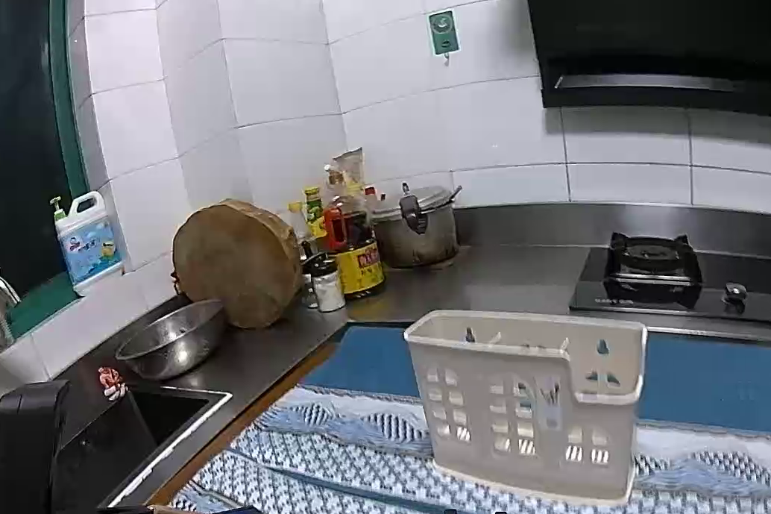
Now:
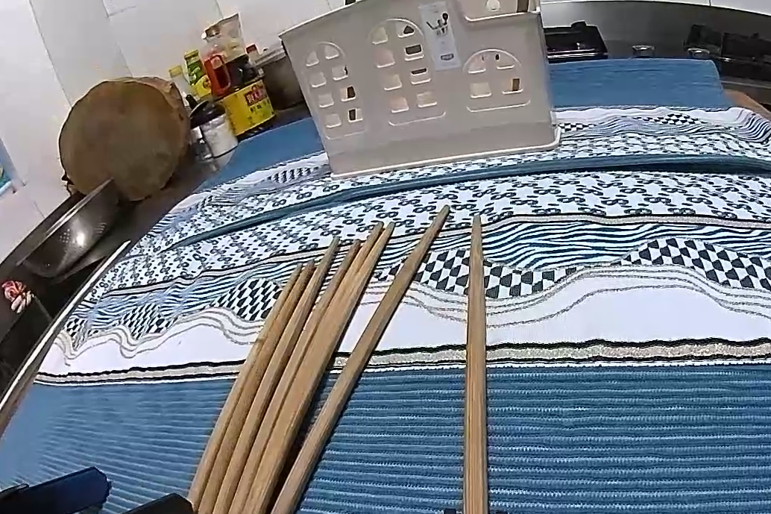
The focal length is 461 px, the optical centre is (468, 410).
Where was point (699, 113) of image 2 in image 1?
[760, 446]
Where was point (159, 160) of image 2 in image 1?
[269, 301]
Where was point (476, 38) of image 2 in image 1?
[580, 413]
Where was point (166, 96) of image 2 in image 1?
[283, 244]
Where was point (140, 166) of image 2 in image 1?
[250, 297]
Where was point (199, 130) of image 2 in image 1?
[310, 278]
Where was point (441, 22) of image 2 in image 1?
[553, 392]
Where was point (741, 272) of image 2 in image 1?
out of view
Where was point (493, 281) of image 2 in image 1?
out of view
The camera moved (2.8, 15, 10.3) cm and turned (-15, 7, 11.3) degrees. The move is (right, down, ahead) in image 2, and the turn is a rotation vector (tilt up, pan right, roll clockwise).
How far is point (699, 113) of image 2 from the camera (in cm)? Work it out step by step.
Match in image 1: (760, 446)
Lens distortion: too large to triangulate
Estimated depth ≈ 32.0 cm
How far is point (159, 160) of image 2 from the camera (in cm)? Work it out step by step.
Match in image 1: (269, 301)
Lens distortion: too large to triangulate
Estimated depth ≈ 67.4 cm
